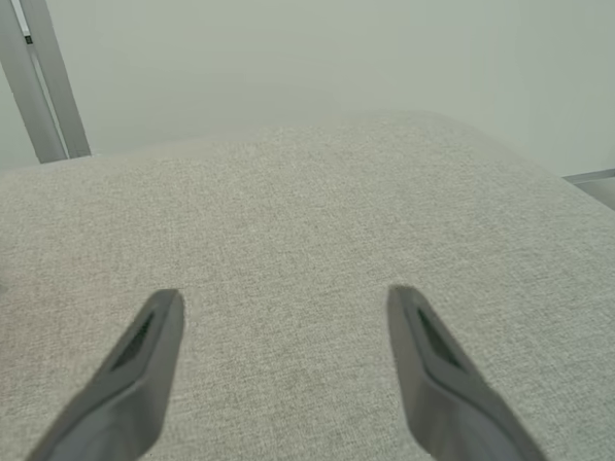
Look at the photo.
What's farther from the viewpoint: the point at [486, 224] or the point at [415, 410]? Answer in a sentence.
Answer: Comparing the point at [415, 410] and the point at [486, 224], the more distant object is the point at [486, 224].
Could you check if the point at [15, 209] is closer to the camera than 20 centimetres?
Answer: no
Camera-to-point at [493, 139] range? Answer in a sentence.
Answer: In this image, the depth of the point at [493, 139] is roughly 46.9 centimetres.
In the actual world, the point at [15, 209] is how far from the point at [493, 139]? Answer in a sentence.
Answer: distance from the point at [15, 209] to the point at [493, 139] is roughly 39.7 centimetres
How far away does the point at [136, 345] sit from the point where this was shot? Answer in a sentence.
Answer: In camera coordinates, the point at [136, 345] has a depth of 8.7 centimetres.
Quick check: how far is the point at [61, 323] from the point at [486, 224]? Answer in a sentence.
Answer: As the crow flies, the point at [61, 323] to the point at [486, 224] is 25.6 centimetres.
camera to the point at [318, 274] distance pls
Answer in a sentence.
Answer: The z-distance from the camera to the point at [318, 274] is 28.2 centimetres.
